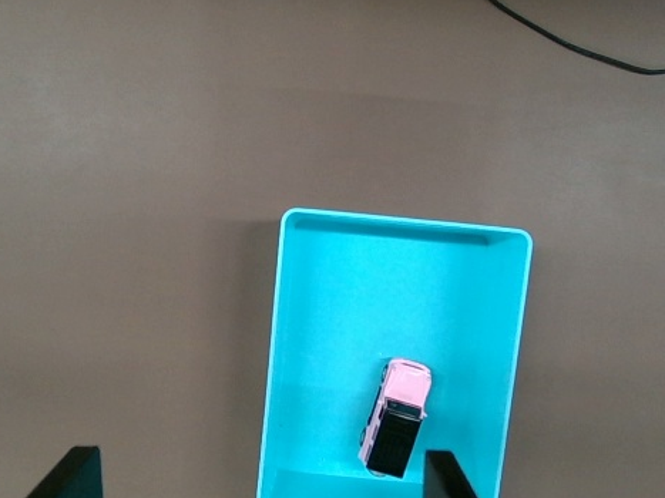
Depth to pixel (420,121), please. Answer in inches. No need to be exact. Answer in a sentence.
Pixel (420,121) is at a depth of 24 in.
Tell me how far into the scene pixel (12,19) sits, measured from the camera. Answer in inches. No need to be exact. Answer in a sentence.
Pixel (12,19) has a depth from the camera of 24 in.
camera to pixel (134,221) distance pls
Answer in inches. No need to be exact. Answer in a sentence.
From the viewpoint of this photo, pixel (134,221) is 24 in away.
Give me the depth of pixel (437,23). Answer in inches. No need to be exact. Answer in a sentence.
The distance between the camera and pixel (437,23) comes out to 24 in.
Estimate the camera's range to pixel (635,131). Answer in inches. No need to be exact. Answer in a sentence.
The distance between the camera and pixel (635,131) comes out to 25 in.
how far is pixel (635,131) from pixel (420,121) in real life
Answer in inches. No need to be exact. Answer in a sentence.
The real-world distance between pixel (420,121) and pixel (635,131) is approximately 9 in.
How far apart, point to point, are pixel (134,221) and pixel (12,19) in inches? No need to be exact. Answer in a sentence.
As the crow flies, pixel (134,221) to pixel (12,19) is 10 in.
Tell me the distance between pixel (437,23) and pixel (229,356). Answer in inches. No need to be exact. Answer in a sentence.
Taking depth into account, pixel (437,23) and pixel (229,356) are 17 in apart.
